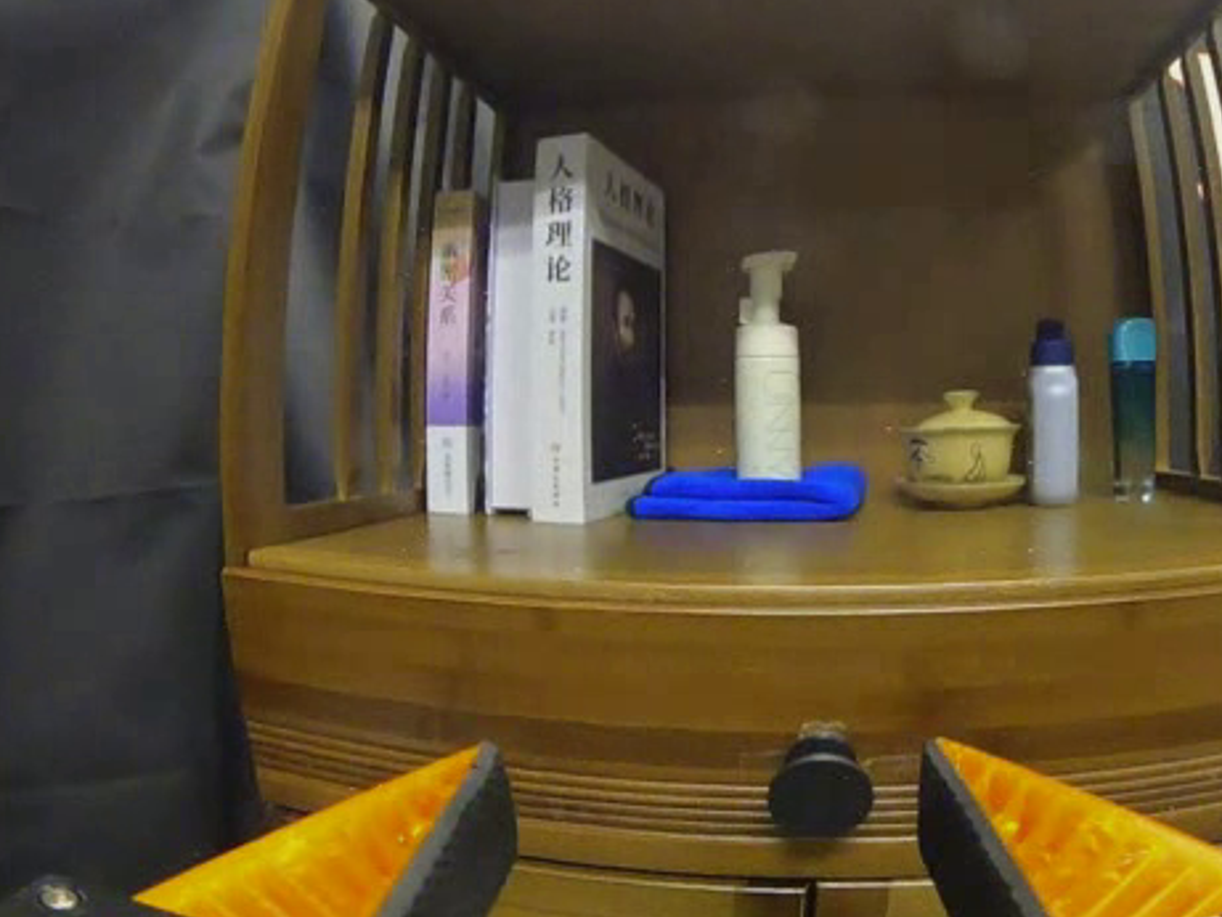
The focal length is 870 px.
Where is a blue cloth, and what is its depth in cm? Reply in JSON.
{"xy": [695, 496], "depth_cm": 51.8}
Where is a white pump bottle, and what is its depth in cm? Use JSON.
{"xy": [764, 337], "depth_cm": 59.1}
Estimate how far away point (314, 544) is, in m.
0.376
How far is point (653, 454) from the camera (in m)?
0.624
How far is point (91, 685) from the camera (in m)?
0.722
